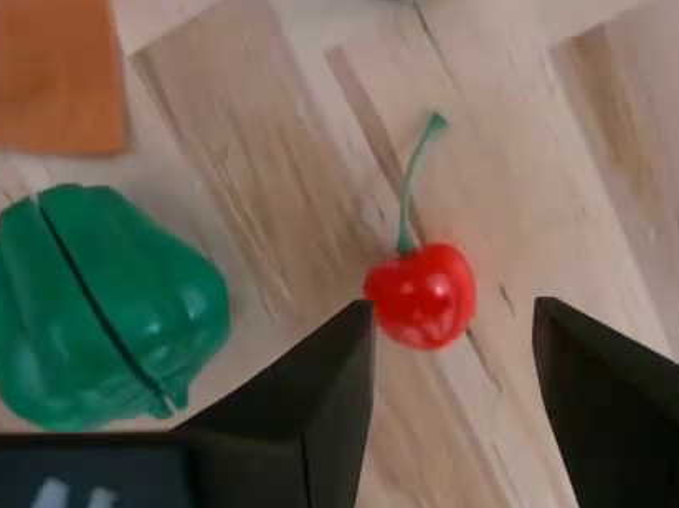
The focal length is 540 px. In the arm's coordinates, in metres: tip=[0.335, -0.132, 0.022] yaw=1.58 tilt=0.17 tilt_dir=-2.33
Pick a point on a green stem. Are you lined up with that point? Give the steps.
Green stem: pixel (438, 122)
Where the gripper would land: (464, 291)
Error right in the picture ~ -0.008 m
Error up in the picture ~ 0.038 m
Picture right, in the arm's axes = (cos(yaw), sin(yaw)) = (cos(1.58), sin(1.58)) = (-0.009, 1.000)
Picture up, in the arm's axes = (-sin(yaw), cos(yaw)) = (-1.000, -0.009)
Move = error right * picture right + error up * picture up = -0.008 * (-0.009, 1.000) + 0.038 * (-1.000, -0.009) = (-0.038, -0.008) m
Target = tip + move = (0.335, -0.132) + (-0.038, -0.008) = (0.297, -0.140) m
Distance to move = sqrt((-0.038)**2 + (-0.008)**2) = 0.039 m
Lined up (within 0.02 m)? 0.039 >= 0.02, so no
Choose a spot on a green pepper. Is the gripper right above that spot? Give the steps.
Green pepper: pixel (108, 296)
Where the gripper would land: (464, 291)
Error right in the picture ~ -0.072 m
Error up in the picture ~ 0.005 m
Picture right, in the arm's axes = (cos(yaw), sin(yaw)) = (cos(1.58), sin(1.58)) = (-0.009, 1.000)
Picture up, in the arm's axes = (-sin(yaw), cos(yaw)) = (-1.000, -0.009)
Move = error right * picture right + error up * picture up = -0.072 * (-0.009, 1.000) + 0.005 * (-1.000, -0.009) = (-0.004, -0.072) m
Target = tip + move = (0.335, -0.132) + (-0.004, -0.072) = (0.331, -0.204) m
Distance to move = sqrt((-0.004)**2 + (-0.072)**2) = 0.072 m
Lined up (within 0.02 m)? 0.072 >= 0.02, so no
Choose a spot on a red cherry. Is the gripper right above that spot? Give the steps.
Red cherry: pixel (420, 287)
Where the gripper would land: (464, 291)
Error right in the picture ~ -0.010 m
Error up in the picture ~ 0.002 m
Picture right, in the arm's axes = (cos(yaw), sin(yaw)) = (cos(1.58), sin(1.58)) = (-0.009, 1.000)
Picture up, in the arm's axes = (-sin(yaw), cos(yaw)) = (-1.000, -0.009)
Move = error right * picture right + error up * picture up = -0.010 * (-0.009, 1.000) + 0.002 * (-1.000, -0.009) = (-0.002, -0.010) m
Target = tip + move = (0.335, -0.132) + (-0.002, -0.010) = (0.333, -0.142) m
Distance to move = sqrt((-0.002)**2 + (-0.010)**2) = 0.010 m
Lined up (within 0.02 m)? 0.010 < 0.02, so yes
